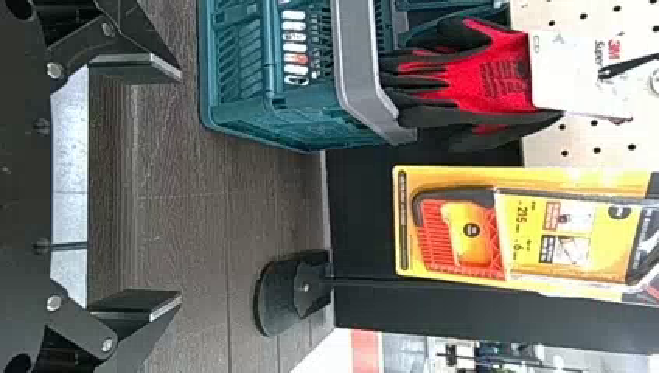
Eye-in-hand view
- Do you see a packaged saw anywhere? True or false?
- true
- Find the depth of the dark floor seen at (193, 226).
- roughly 27 centimeters
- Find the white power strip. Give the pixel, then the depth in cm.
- This photo doesn't show any white power strip.
